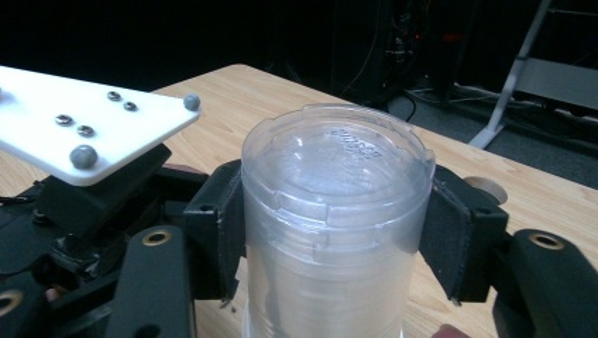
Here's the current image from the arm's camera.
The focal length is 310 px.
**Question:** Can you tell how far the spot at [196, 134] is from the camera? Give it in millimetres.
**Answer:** Roughly 448 millimetres.

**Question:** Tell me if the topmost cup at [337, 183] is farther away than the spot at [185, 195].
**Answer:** no

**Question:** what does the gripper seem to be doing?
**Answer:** gripping a clear plastic container

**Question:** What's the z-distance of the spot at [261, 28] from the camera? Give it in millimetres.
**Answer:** About 1419 millimetres.

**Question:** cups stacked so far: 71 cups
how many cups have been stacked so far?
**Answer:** 71 cups

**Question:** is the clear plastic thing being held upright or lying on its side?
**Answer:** it's upright.

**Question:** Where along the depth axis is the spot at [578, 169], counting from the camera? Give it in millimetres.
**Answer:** Roughly 1335 millimetres.

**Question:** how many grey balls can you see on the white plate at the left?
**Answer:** three, one of them cut off at the edge

